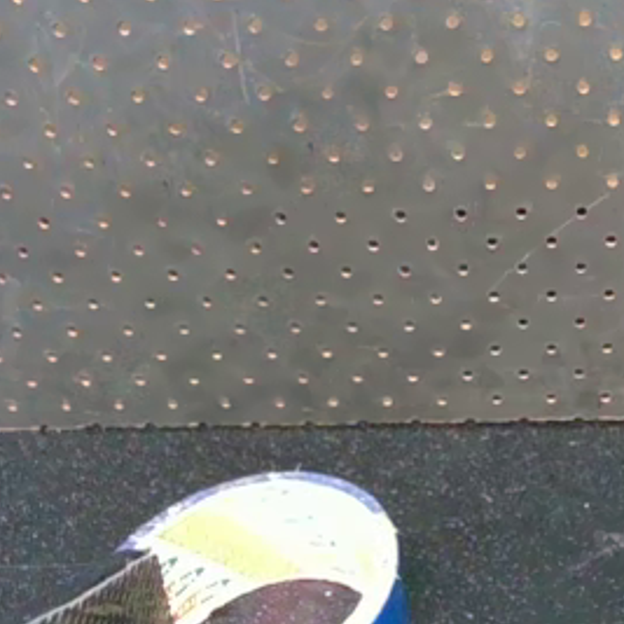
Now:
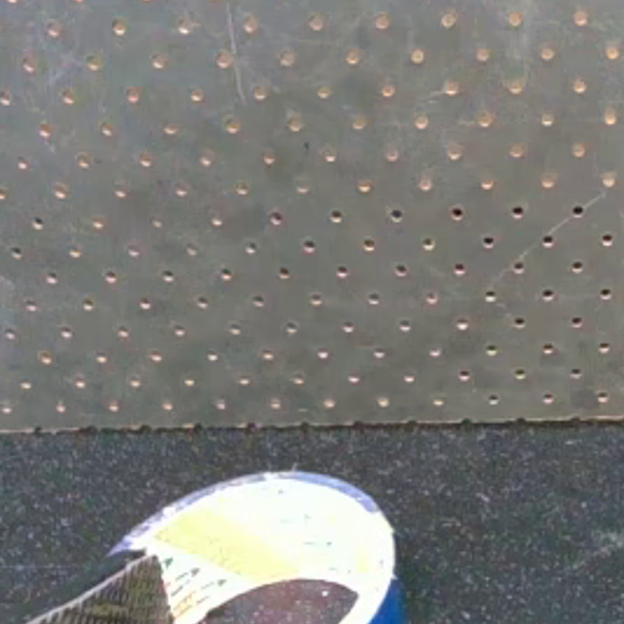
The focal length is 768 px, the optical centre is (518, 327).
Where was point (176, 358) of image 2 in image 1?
[181, 357]
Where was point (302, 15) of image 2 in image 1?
[307, 16]
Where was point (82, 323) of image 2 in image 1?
[88, 322]
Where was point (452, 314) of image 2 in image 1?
[456, 314]
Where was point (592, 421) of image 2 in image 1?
[595, 422]
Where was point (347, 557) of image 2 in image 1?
[350, 557]
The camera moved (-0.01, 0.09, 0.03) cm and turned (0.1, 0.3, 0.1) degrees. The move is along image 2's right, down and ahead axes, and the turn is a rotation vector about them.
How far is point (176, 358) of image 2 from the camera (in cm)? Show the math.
Same point in image 1: (181, 357)
Lens distortion: small
Corrected for the turn = (181, 357) rotated by (-0.1, -0.3, -0.1) degrees = (176, 359)
Disparity in y = 359 - 358 = 1 px, too small to triangulate
Estimated depth ~ 35.2 cm
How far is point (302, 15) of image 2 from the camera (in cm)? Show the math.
Same point in image 1: (307, 16)
Lens distortion: small
Corrected for the turn = (307, 16) rotated by (-0.1, -0.3, -0.1) degrees = (302, 17)
Disparity in y = 17 - 15 = 2 px, too small to triangulate
Estimated depth ~ 29.2 cm
